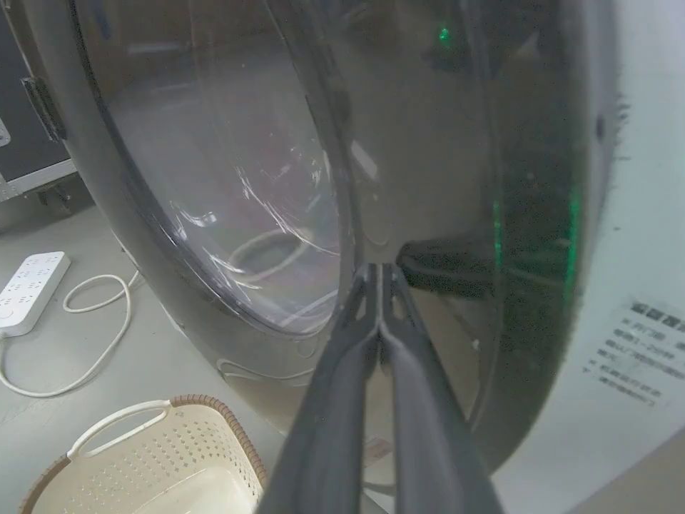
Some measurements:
Question: Measured from the camera, is point (90, 385) farther than point (674, 354)? (Y/N)
Answer: Y

